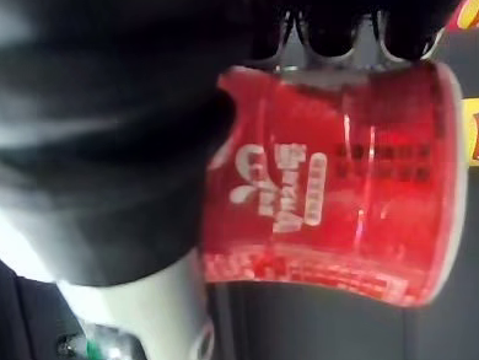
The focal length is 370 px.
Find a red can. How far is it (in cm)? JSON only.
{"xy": [337, 178], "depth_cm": 8.9}
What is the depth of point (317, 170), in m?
0.089
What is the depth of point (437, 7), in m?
0.087
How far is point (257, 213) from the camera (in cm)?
9.0
